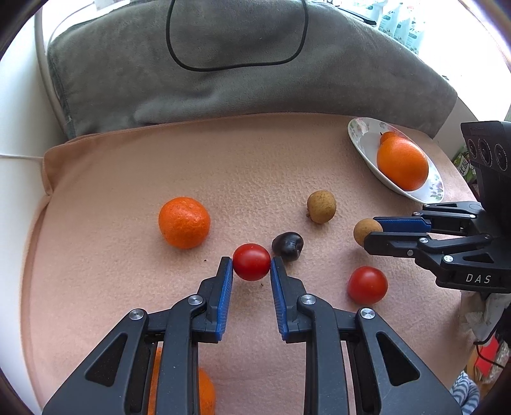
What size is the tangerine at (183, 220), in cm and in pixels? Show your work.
Real span: about 3.9 cm
Opposite edges: (173, 199), (196, 246)
Span in the image = sqrt((196 - 173)^2 + (246 - 199)^2) = 52 px
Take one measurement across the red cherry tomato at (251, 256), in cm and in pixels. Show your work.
Real span: about 2.4 cm
Opposite edges: (251, 243), (251, 280)
Span in the image = 280 - 243 = 37 px
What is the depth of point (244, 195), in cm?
18.4
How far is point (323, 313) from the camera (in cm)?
6.9
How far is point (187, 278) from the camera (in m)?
0.137
